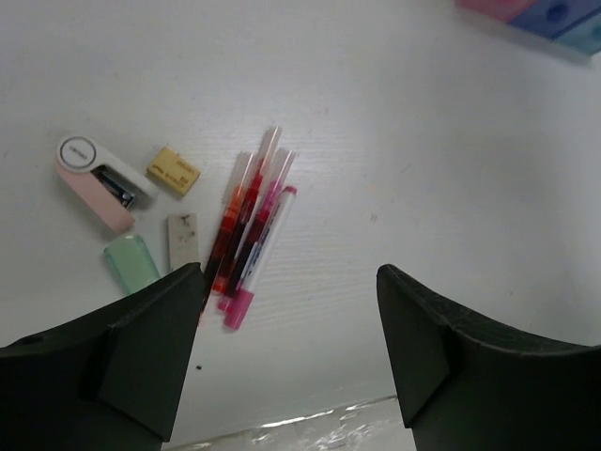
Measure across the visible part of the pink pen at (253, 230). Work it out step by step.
True size ≈ 14.0 cm
Edge pixels: (221, 309), (287, 150)
Size in the image = sqrt((287 - 221)^2 + (309 - 150)^2) = 172 px
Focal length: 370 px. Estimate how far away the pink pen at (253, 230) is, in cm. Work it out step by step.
Distance from the camera = focal length * true size / size in the image = 370 * 14.0 / 172 = 30.1 cm
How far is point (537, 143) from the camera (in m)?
0.421
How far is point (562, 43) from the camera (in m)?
0.453
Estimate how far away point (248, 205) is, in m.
0.290
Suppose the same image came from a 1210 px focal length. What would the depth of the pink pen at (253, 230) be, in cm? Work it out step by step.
Distance from the camera = focal length * true size / size in the image = 1210 * 14.0 / 172 = 98.5 cm
